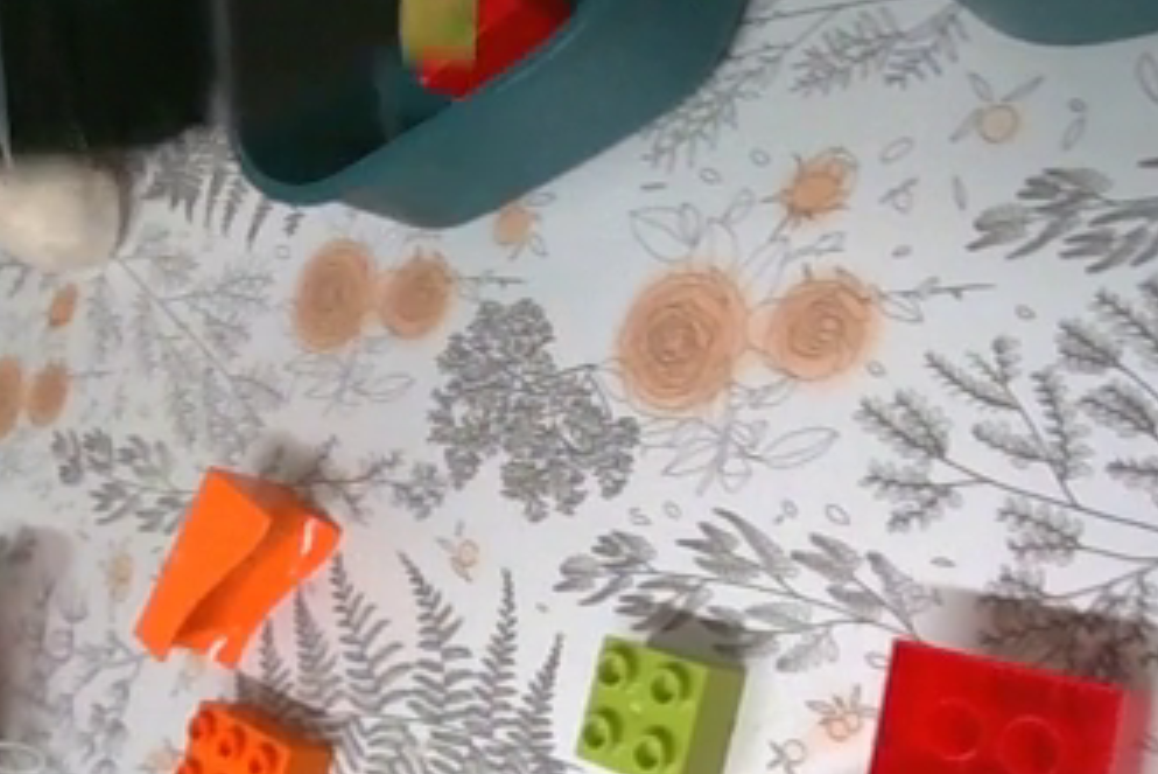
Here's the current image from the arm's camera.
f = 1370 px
Were the photo reflected across its vertical midline, where would the smooth curved orange lego at (250,541) end up, left or right?
a. left
b. right
b
Which of the green brick at (662,709) or the smooth curved orange lego at (250,541) leaves more empty space between itself and the bottom of the image?
a. the smooth curved orange lego
b. the green brick
a
Which way should the camera pan to bring the smooth curved orange lego at (250,541) to the centre of the view, right or left?
a. right
b. left
b
If the image is read out row by row starting from the top, is the smooth curved orange lego at (250,541) reached after the green brick at (662,709)?
a. no
b. yes
a
